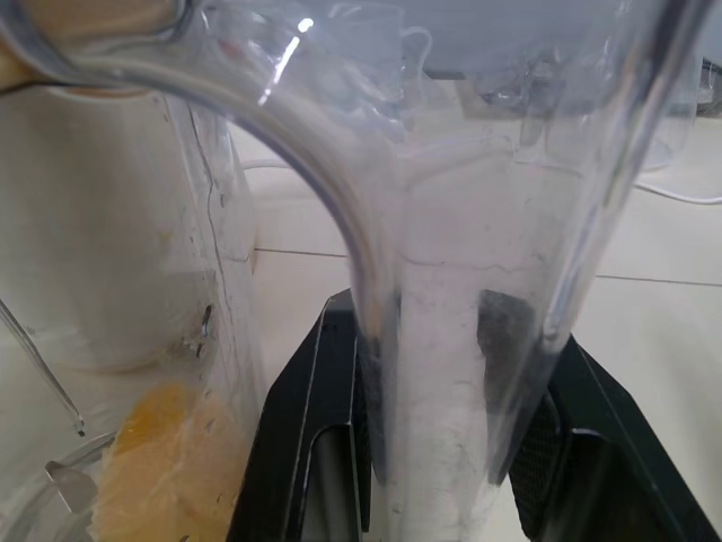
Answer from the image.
The picture puts the spot at pixel (595, 378) at a depth of 3 inches.
Of the pair the spot at pixel (627, 281) and the spot at pixel (560, 452), the one farther out is the spot at pixel (627, 281).
The range from the camera to the spot at pixel (326, 344) is 3 inches.
Along the camera's viewing axis, the spot at pixel (328, 342) is 3 inches out.
The segment joining the spot at pixel (324, 395) and the spot at pixel (627, 281) has a length of 9 inches.
